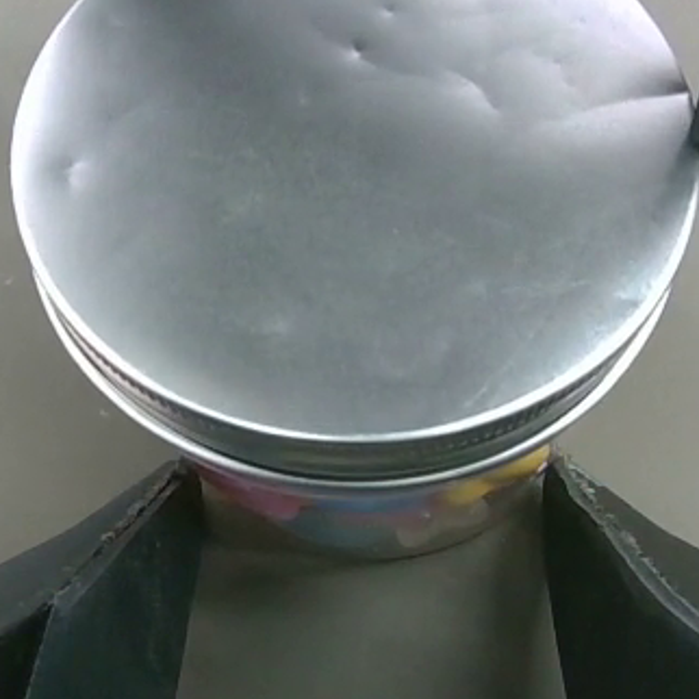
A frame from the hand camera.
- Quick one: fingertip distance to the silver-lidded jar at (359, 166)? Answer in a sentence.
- Measured from the fingertips, the silver-lidded jar at (359, 166) is 6.7 centimetres away.
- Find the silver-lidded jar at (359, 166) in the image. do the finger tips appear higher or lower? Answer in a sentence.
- The finger tips are lower in the image.
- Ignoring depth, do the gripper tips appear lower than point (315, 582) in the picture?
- No.
